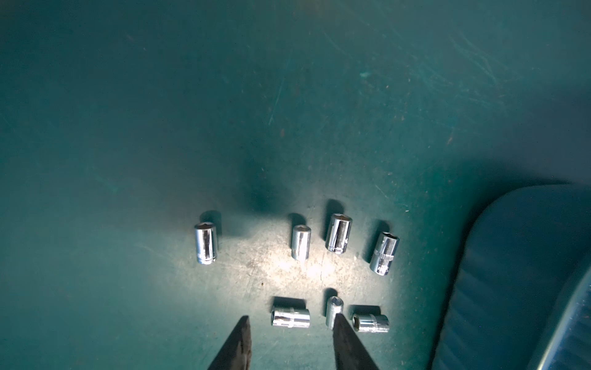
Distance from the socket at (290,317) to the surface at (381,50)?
The distance from the surface at (381,50) to the socket at (290,317) is 0.163 m.
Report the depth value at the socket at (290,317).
Seen from the camera, the socket at (290,317) lies at a depth of 0.142 m.
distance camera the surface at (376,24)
From where the picture was taken, the surface at (376,24) is about 0.108 m away.
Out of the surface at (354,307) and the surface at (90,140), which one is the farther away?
Of the surface at (354,307) and the surface at (90,140), the more distant from the viewpoint is the surface at (354,307).
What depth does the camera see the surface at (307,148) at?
From where the picture was taken, the surface at (307,148) is about 0.120 m away.
